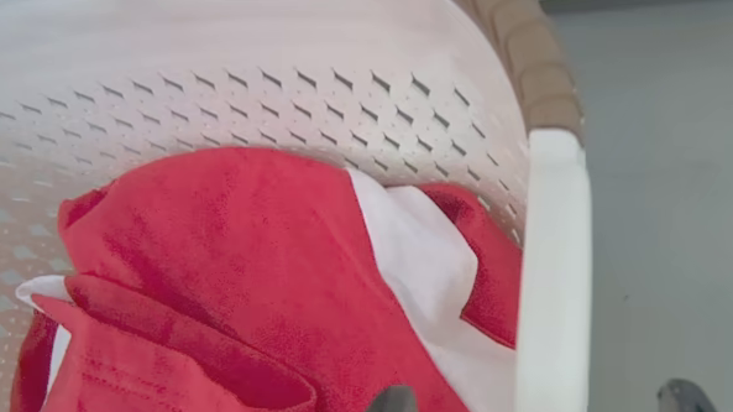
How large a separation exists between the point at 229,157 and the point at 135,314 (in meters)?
0.063

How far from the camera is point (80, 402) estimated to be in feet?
0.717

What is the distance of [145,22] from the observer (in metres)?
0.189

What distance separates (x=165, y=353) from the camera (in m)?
0.212

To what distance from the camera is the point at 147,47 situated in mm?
201

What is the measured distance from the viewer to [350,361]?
0.209 m

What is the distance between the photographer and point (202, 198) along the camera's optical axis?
23.2 cm

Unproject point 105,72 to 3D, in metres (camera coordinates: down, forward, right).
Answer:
(-0.039, 0.213, -0.076)

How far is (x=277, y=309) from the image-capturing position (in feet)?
0.727

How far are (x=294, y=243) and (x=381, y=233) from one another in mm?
31

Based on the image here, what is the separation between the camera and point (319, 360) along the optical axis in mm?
213

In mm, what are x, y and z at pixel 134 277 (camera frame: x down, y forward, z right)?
(27, 238, -80)

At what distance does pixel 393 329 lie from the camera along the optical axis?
0.668ft

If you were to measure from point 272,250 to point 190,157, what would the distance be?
0.043 m

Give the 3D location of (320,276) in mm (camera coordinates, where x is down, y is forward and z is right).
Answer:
(25, 216, -15)
